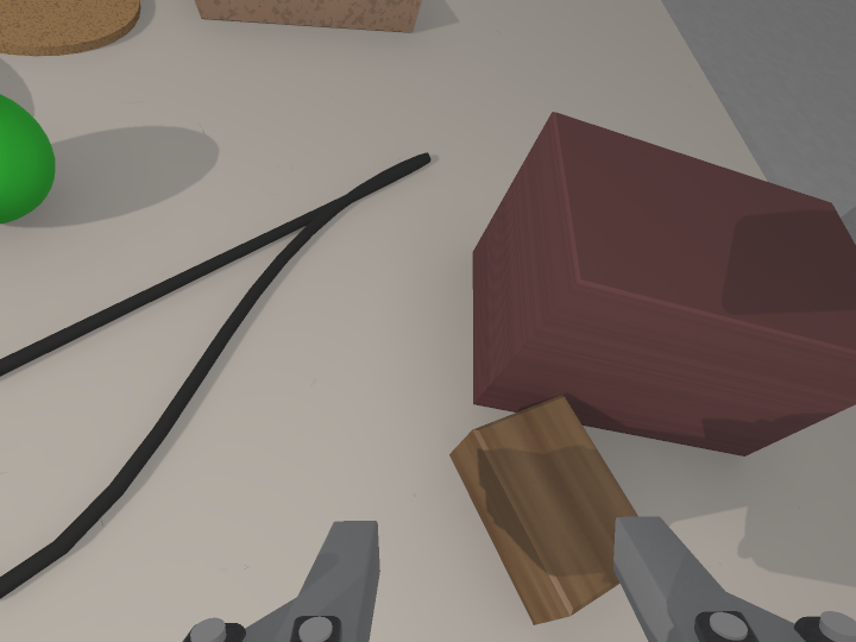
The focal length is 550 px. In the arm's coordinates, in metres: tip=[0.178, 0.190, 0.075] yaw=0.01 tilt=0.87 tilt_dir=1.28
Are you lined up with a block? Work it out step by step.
Block: at (546, 505)
Spot straight below the gripper: (417, 590)
Offset right in the picture ≈ 0.030 m
Offset up in the picture ≈ 0.019 m
Picture right, in the arm's axes = (cos(yaw), sin(yaw)) = (cos(0.01), sin(0.01)) = (1.000, 0.010)
Picture up, in the arm's axes = (-sin(yaw), cos(yaw)) = (-0.010, 1.000)
Move = offset right · picture right + offset up · picture up = 0.030 · (1.000, 0.010) + 0.019 · (-0.010, 1.000) = (0.030, 0.019) m
Goal = tip + move = (0.178, 0.190) + (0.030, 0.019) = (0.208, 0.209) m
Distance to move = √(0.030² + 0.019²) = 0.036 m
Lined up (within 0.02 m)? 0.036 ≥ 0.02, so no
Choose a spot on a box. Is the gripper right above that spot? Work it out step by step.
Box: at (662, 295)
Spot straight below the gripper: (417, 590)
Offset right in the picture ≈ 0.045 m
Offset up in the picture ≈ 0.060 m
Picture right, in the arm's axes = (cos(yaw), sin(yaw)) = (cos(0.01), sin(0.01)) = (1.000, 0.010)
Picture up, in the arm's axes = (-sin(yaw), cos(yaw)) = (-0.010, 1.000)
Move = offset right · picture right + offset up · picture up = 0.045 · (1.000, 0.010) + 0.060 · (-0.010, 1.000) = (0.044, 0.060) m
Goal = tip + move = (0.178, 0.190) + (0.044, 0.060) = (0.222, 0.250) m
Distance to move = √(0.044² + 0.060²) = 0.074 m
Lined up (within 0.02 m)? 0.074 ≥ 0.02, so no
